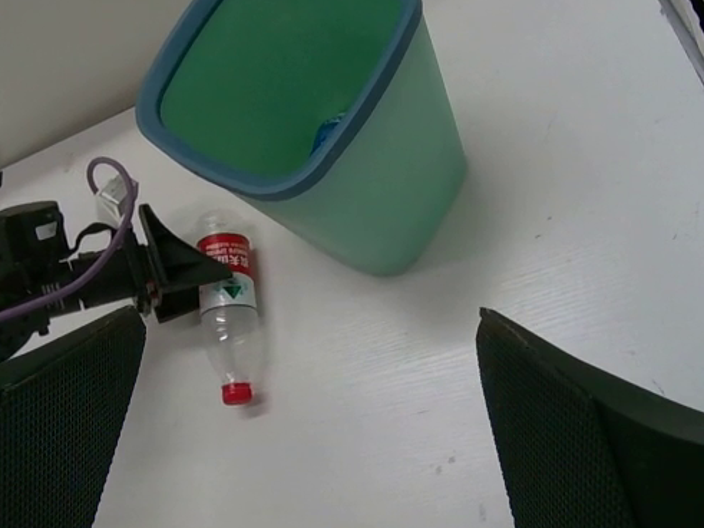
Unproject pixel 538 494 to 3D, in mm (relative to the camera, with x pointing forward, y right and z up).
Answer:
(106, 35, -43)

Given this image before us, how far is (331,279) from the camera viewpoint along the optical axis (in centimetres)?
64.1

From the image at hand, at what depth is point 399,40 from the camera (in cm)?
38.1

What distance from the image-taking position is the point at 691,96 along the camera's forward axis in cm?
55.6

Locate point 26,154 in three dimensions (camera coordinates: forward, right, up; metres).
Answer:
(0.926, -0.553, 0.186)

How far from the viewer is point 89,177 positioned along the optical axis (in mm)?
825

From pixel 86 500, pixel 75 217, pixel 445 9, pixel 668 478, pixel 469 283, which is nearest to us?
pixel 668 478

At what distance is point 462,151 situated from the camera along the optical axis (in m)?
0.589

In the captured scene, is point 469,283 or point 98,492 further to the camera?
point 469,283

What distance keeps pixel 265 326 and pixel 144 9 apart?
17.79 inches

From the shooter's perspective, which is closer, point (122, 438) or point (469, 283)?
point (469, 283)

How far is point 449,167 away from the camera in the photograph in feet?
1.845

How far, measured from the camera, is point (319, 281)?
64.6cm

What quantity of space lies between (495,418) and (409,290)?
47.1cm

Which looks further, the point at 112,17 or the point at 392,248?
the point at 112,17

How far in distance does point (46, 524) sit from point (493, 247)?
52.7cm

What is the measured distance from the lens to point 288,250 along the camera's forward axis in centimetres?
67.4

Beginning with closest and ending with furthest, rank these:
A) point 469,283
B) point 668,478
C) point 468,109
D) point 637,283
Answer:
point 668,478, point 637,283, point 469,283, point 468,109

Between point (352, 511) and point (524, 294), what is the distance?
27.3 centimetres

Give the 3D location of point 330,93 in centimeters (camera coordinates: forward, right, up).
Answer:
(61.2, -2.4, 18.6)

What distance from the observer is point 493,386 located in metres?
0.135

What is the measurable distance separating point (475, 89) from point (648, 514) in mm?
631

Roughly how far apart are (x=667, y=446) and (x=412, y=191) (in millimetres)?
448
